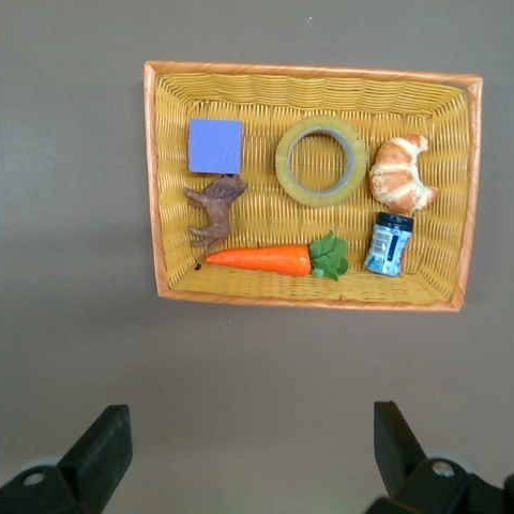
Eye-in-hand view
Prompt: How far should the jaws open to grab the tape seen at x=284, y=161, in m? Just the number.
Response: 0.111

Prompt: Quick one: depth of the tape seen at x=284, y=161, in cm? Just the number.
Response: 50.6

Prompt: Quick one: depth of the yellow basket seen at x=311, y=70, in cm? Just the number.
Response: 46.6

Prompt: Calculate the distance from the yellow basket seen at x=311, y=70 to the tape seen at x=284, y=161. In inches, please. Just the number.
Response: 4.2

